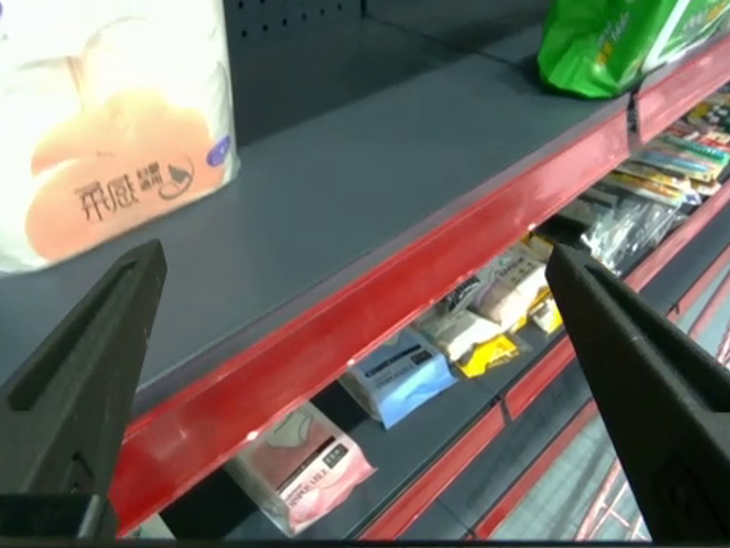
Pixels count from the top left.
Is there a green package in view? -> Yes, there is a green package at the top right.
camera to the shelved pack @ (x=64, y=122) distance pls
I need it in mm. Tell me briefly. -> 215 mm, roughly.
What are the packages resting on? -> Dark grey store shelves
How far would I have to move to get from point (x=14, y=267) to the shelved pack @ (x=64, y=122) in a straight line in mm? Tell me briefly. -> Roughly 84 mm in a straight line.
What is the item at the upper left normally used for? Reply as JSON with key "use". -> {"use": "wiping and cleaning"}
